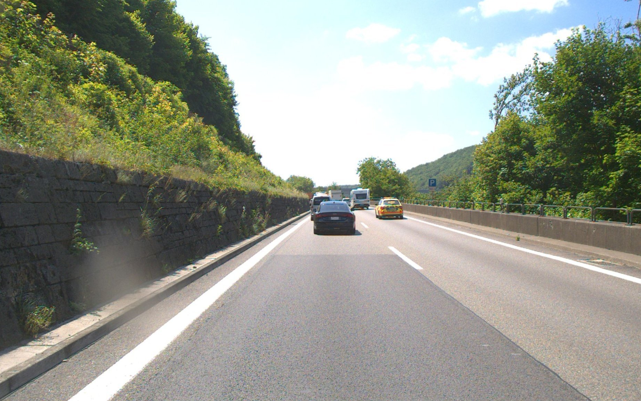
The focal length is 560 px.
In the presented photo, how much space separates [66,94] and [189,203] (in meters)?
4.88

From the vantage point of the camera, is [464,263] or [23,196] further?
[464,263]

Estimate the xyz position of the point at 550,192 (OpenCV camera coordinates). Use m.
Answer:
(13.40, -0.47, 32.30)

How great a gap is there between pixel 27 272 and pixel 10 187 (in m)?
0.93

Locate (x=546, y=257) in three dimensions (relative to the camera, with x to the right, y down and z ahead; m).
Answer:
(5.97, 1.45, 14.73)

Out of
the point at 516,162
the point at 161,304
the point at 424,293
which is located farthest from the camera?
the point at 516,162

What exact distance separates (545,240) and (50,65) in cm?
1608

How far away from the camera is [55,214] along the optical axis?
6994 mm

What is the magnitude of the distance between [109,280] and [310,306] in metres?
2.85

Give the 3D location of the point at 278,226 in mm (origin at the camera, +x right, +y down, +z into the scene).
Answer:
(-2186, 1325, 29323)

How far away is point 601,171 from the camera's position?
22.9 meters

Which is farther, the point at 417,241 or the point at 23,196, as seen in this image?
the point at 417,241

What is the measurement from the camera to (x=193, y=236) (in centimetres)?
1331

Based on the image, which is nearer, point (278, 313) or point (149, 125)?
point (278, 313)

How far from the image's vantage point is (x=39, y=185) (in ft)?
22.5

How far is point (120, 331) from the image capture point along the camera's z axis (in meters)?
6.43

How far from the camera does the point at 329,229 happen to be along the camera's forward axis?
23.9 meters

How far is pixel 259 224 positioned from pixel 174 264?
14.2 m

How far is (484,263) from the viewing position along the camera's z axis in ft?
44.3

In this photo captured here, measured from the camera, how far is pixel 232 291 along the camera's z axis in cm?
942

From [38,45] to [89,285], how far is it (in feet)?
34.2

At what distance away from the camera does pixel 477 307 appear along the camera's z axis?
26.5 ft

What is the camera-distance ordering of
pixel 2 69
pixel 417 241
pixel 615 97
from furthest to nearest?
1. pixel 615 97
2. pixel 417 241
3. pixel 2 69
